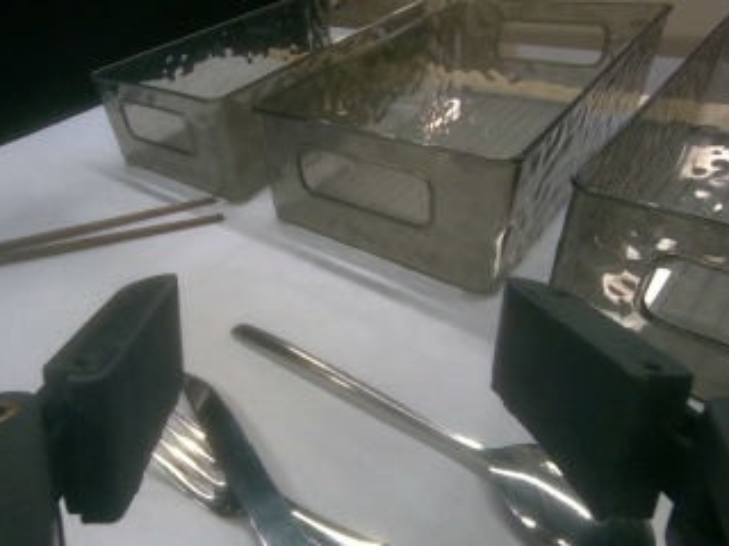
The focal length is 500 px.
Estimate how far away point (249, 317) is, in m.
0.26
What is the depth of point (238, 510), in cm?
18.1
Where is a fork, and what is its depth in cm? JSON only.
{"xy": [185, 460], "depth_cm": 20.1}
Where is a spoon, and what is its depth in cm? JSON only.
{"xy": [541, 497], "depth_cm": 17.2}
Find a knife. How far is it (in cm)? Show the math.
Location: (265, 506)
Edge pixels: (224, 473), (255, 455)
Size in pixels = sqrt((255 - 224)^2 + (473 - 455)^2) = 36 px
True size ≈ 1.3 cm
Distance from the camera = focal length * true size / size in pixels = 500 * 1.3 / 36 = 18.1 cm
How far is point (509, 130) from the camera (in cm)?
38.4
